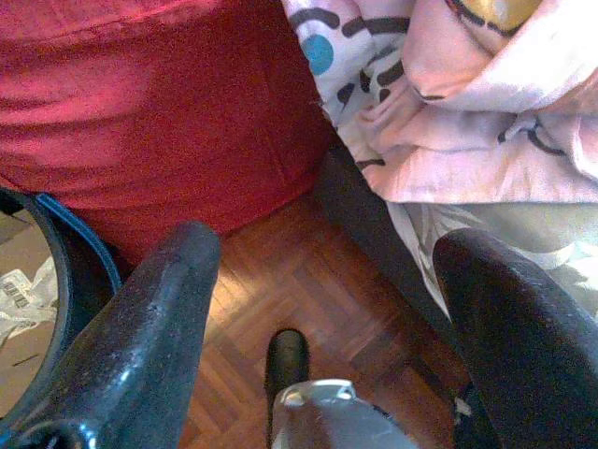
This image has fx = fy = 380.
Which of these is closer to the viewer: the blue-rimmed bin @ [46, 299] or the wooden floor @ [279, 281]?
The blue-rimmed bin
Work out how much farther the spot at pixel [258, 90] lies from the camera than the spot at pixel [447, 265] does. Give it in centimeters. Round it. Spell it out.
Twenty-nine centimetres
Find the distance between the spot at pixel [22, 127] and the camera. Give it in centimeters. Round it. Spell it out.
Twenty-nine centimetres
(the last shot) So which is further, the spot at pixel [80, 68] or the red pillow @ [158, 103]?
The red pillow @ [158, 103]
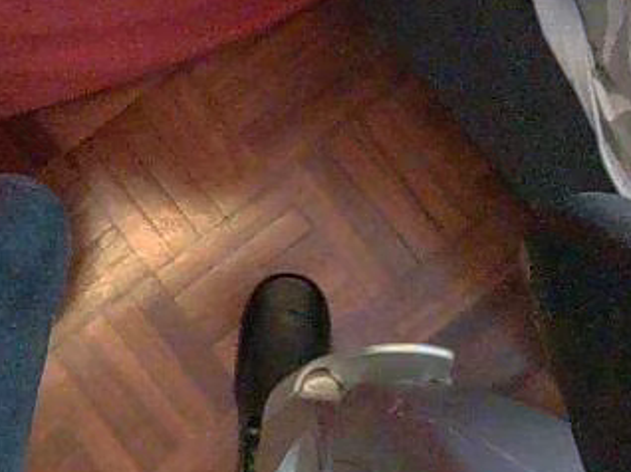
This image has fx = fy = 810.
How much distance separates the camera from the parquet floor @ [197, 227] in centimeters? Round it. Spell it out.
Sixty-three centimetres
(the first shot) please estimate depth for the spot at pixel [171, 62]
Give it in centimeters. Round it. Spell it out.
Thirty centimetres
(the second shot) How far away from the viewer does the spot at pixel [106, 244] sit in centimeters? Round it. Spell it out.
Sixty-three centimetres
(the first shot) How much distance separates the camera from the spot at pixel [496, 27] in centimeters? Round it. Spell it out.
Twenty centimetres
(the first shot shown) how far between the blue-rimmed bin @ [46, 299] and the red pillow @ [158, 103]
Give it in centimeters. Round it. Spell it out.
Thirty-two centimetres
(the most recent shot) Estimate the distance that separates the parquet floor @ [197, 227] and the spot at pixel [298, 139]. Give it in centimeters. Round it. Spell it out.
Eleven centimetres
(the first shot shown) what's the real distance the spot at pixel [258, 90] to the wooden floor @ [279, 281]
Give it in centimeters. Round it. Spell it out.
Thirty-six centimetres
